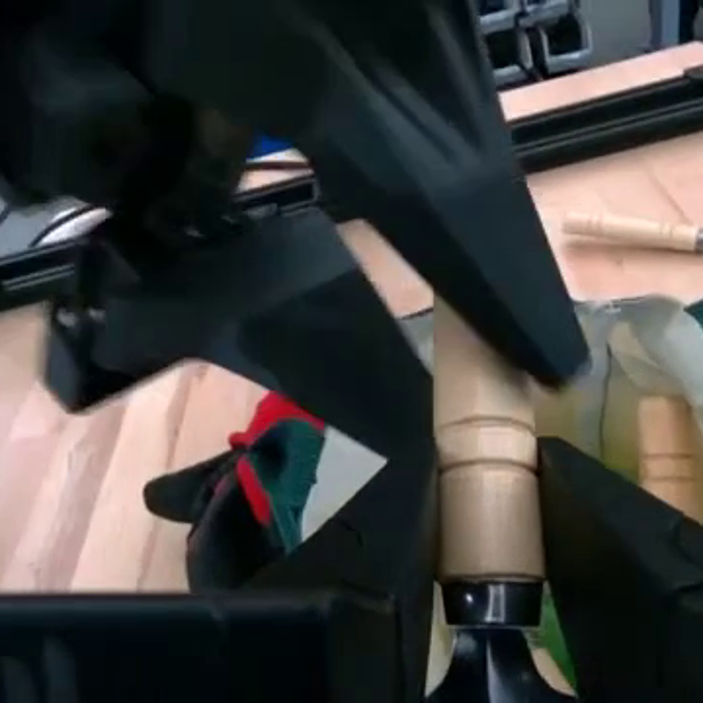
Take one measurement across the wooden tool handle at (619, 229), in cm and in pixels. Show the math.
Actual size: about 9.0 cm
Edges: (565, 222), (697, 240)
Size in the image = sqrt((697 - 565)^2 + (240 - 222)^2) = 133 px
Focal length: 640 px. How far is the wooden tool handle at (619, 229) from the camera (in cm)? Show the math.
Distance from the camera = focal length * actual size / size in the image = 640 * 9.0 / 133 = 43.3 cm
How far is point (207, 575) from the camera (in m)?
0.293
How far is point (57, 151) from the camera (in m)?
0.110
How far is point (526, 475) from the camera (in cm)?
10.1
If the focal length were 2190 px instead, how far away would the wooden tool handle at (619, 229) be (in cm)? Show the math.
Distance from the camera = focal length * actual size / size in the image = 2190 * 9.0 / 133 = 148.2 cm
